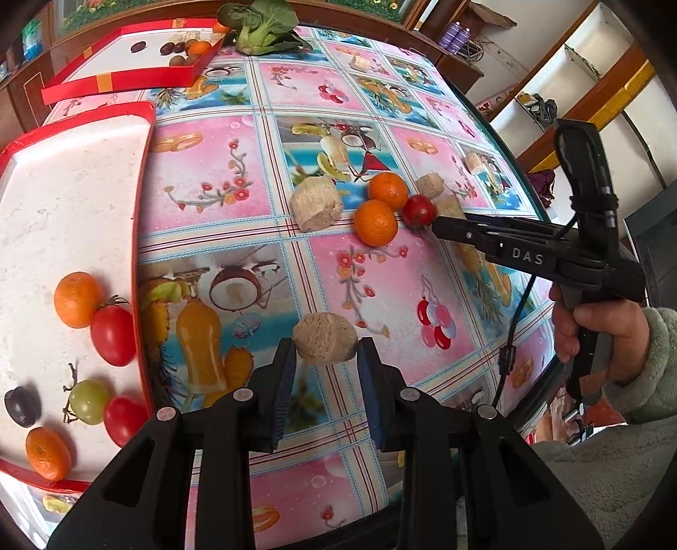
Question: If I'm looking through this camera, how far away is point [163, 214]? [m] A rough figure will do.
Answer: 0.16 meters

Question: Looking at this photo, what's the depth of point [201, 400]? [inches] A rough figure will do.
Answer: 5 inches

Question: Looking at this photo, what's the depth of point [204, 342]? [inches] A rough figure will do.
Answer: 6 inches

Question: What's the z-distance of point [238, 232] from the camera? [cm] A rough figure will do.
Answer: 18 centimeters

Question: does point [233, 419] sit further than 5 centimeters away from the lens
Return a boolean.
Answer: True

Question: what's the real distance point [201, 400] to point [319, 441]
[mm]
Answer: 77 millimeters

